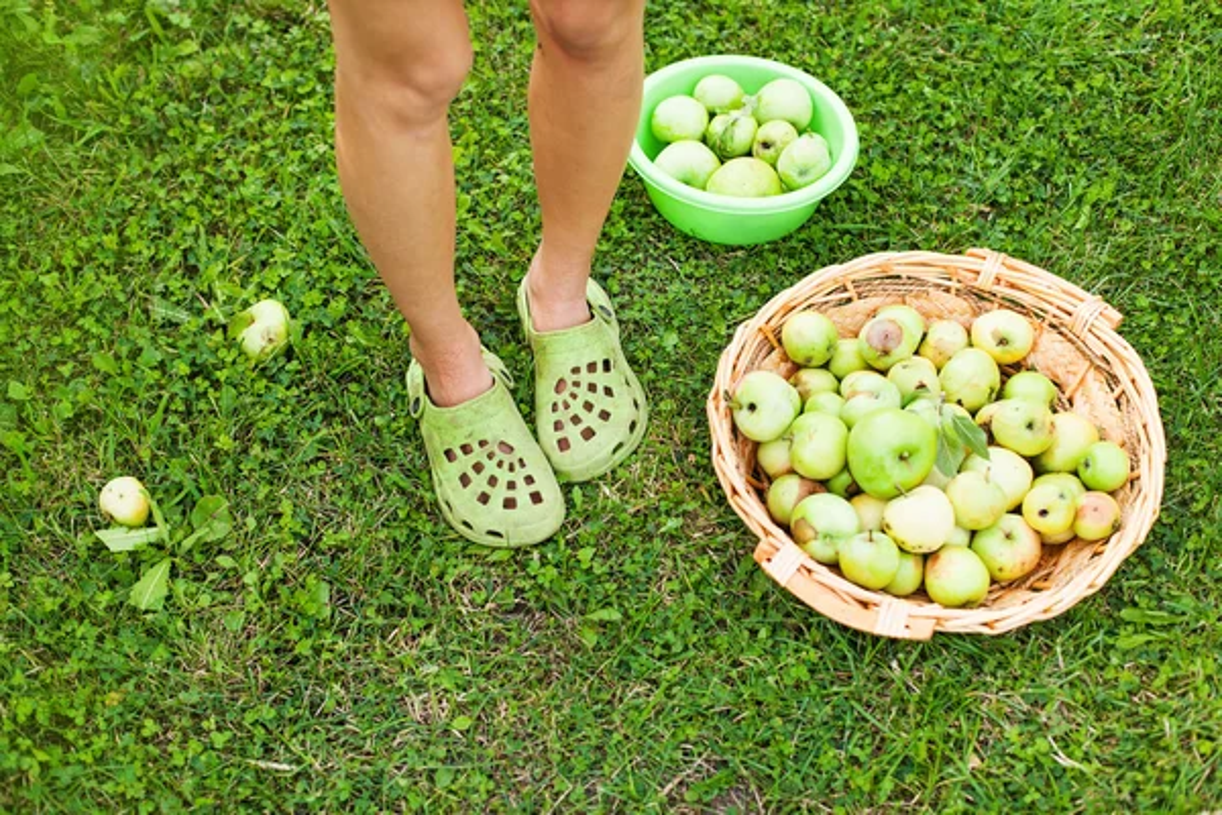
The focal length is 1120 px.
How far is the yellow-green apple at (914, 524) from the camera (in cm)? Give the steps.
Opposite edges: (882, 519), (955, 519)
Real size ≈ 15.9 cm
Size in the image = 955 - 882 = 73 px
Distance from the camera = focal length * real size / size in the image = 1120 * 15.9 / 73 = 243.9 cm
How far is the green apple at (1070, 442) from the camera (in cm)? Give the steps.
Opposite edges: (1071, 411), (1043, 473)
Real size ≈ 15.8 cm
Size in the image = sqrt((1071 - 1043)^2 + (473 - 411)^2) = 68 px
Distance from the camera = focal length * real size / size in the image = 1120 * 15.8 / 68 = 260.2 cm
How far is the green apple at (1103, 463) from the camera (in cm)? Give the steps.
Opposite edges: (1077, 467), (1130, 467)
Real size ≈ 12.1 cm
Size in the image = 1130 - 1077 = 53 px
Distance from the camera = focal length * real size / size in the image = 1120 * 12.1 / 53 = 255.7 cm
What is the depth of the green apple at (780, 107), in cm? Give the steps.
Opposite edges: (754, 104), (813, 104)
Real size ≈ 16.6 cm
Size in the image = 813 - 754 = 59 px
Distance from the camera = focal length * real size / size in the image = 1120 * 16.6 / 59 = 315.1 cm
